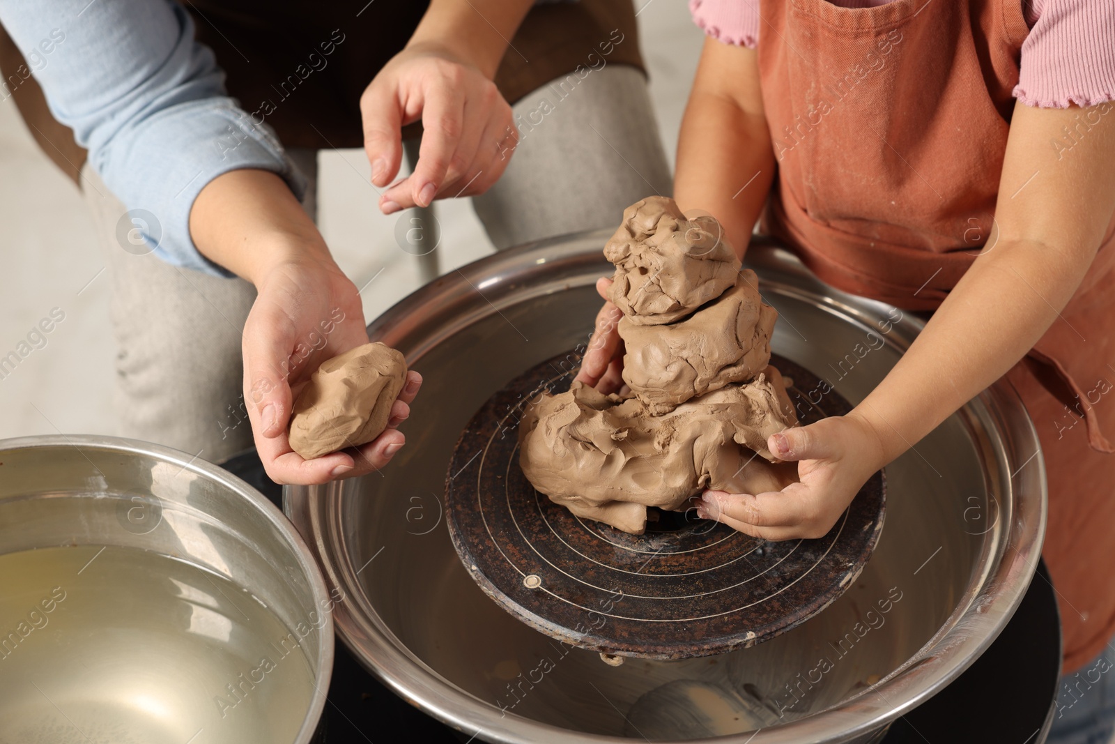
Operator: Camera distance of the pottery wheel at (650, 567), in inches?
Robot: 32.0
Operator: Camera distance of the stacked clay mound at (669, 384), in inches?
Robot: 31.9
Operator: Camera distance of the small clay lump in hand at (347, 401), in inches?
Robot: 30.4
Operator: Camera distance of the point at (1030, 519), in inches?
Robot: 31.9
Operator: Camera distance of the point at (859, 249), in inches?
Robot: 37.7
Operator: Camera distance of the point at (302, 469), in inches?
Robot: 31.0
